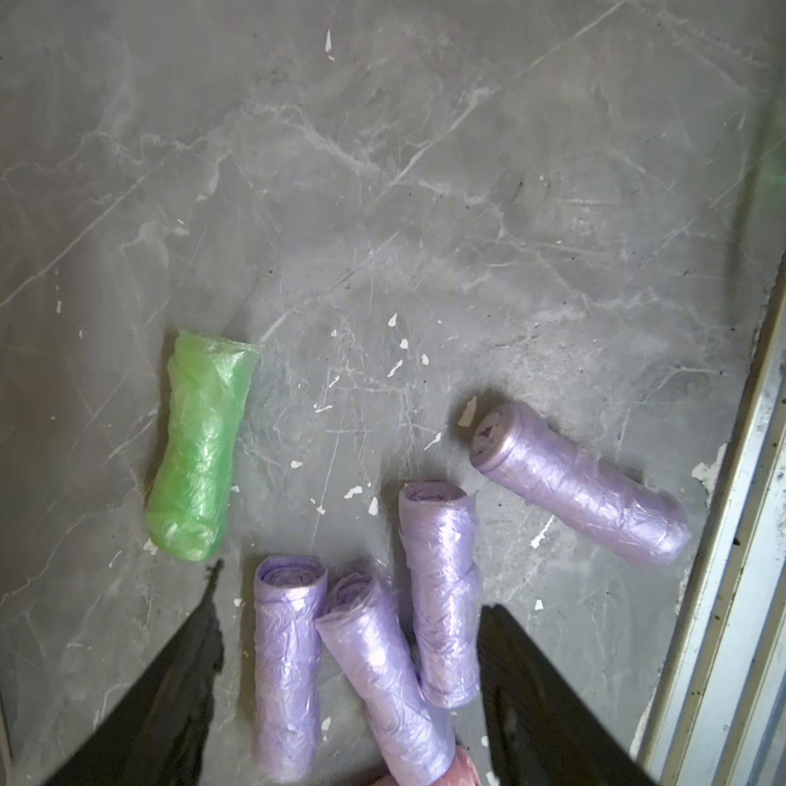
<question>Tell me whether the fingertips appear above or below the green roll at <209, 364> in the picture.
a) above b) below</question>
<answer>b)</answer>
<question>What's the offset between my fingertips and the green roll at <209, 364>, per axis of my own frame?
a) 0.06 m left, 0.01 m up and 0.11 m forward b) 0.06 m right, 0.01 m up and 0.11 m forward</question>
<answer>a)</answer>
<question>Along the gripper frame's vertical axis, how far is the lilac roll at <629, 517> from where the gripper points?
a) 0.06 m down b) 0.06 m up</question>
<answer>a)</answer>
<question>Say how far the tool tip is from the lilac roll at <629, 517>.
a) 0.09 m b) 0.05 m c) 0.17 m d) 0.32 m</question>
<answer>c)</answer>
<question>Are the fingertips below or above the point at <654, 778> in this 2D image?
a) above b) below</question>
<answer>a)</answer>
